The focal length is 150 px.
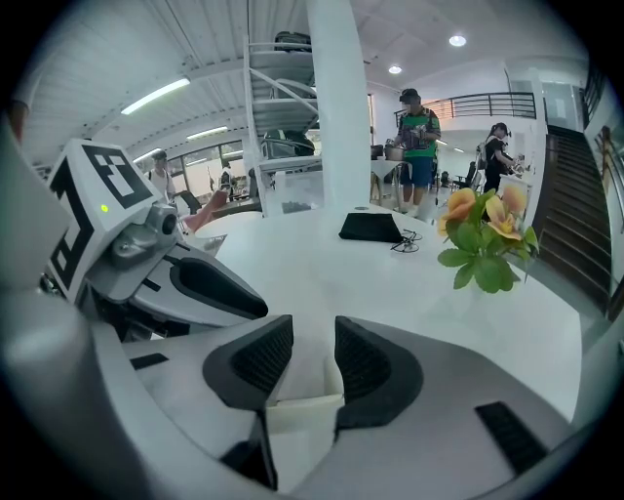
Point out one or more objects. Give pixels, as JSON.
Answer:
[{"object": "case", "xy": [304, 415]}]

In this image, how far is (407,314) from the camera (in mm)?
147

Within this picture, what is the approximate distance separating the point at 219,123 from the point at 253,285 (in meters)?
5.273

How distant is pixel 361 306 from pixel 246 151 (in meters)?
6.251

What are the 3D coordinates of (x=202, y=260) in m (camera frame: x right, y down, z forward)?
(-0.105, 0.014, 0.121)

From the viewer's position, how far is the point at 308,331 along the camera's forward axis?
14.7 centimetres

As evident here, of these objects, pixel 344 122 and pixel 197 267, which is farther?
pixel 344 122

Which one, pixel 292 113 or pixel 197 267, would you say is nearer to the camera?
pixel 197 267

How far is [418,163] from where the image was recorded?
138.7cm

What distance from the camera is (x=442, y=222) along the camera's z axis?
136mm

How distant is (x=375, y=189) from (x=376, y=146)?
1.666ft

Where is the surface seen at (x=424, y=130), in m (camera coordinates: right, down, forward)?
(1.219, -1.265, 1.136)

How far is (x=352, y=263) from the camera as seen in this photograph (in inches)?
9.94

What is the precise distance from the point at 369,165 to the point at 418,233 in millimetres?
681

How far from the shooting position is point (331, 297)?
0.188 m

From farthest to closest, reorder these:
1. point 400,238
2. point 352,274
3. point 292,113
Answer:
point 292,113 > point 400,238 > point 352,274

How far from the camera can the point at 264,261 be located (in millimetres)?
285

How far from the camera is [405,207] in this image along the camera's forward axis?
6.011 feet
